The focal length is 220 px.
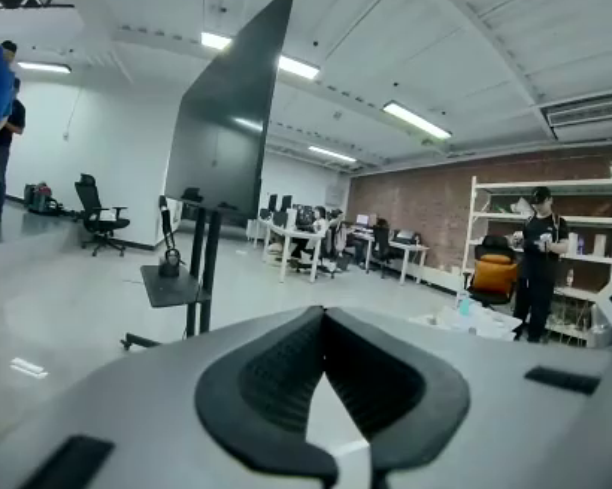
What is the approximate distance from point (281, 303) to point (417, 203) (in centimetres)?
372.2

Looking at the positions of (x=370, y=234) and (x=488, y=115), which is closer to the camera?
(x=488, y=115)

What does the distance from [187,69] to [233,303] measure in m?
3.323

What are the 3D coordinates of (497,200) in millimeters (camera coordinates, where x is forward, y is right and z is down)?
(2944, 3171, -603)

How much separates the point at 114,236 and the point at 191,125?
3394 millimetres

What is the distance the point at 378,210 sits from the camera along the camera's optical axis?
5.664 metres

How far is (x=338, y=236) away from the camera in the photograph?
4003mm

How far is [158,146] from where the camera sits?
10.228 feet

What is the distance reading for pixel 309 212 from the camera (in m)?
3.320

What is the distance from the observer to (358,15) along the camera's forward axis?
4.390ft

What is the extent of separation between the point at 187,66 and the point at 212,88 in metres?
2.810

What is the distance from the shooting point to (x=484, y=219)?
314.1 centimetres

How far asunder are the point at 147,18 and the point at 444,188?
5.516 m

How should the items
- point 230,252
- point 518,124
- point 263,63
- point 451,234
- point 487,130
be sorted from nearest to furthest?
point 263,63 → point 518,124 → point 487,130 → point 451,234 → point 230,252

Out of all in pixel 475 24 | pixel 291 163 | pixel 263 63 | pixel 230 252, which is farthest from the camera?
pixel 291 163

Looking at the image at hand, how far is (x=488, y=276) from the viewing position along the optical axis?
2.313 metres

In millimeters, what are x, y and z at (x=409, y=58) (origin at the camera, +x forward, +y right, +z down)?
(1750, 1117, -1969)

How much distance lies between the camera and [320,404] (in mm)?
1209

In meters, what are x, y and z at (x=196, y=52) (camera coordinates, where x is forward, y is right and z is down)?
(1.987, -1.408, -2.256)

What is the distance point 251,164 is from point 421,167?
4.991m

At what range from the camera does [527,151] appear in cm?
245.5

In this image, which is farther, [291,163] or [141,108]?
[291,163]
